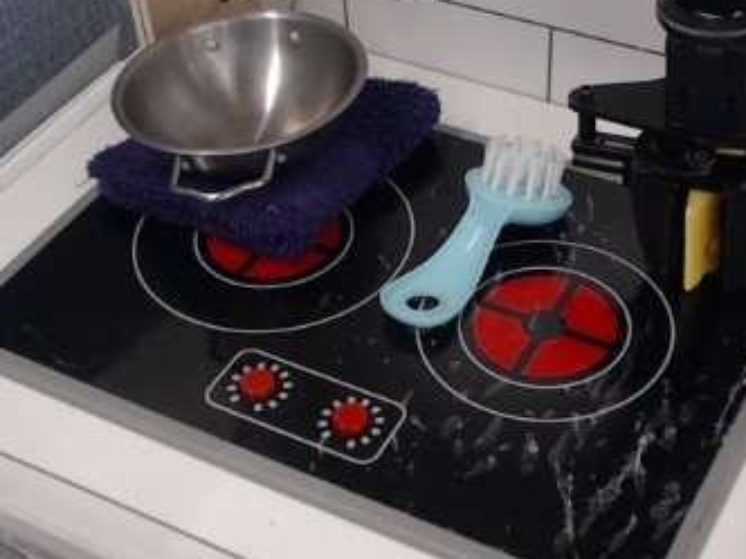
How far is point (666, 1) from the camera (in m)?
0.43
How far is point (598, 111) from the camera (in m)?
0.47
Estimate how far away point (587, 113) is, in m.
0.47
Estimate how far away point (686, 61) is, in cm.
43.6
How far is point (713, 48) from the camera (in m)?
0.43
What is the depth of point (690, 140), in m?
0.45
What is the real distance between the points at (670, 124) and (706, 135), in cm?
1.3
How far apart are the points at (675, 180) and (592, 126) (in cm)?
3.5
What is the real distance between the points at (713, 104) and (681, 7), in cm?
3.5
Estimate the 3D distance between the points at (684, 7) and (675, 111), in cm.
3.8
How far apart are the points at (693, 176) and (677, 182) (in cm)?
0.7
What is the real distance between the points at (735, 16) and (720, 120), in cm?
4.0
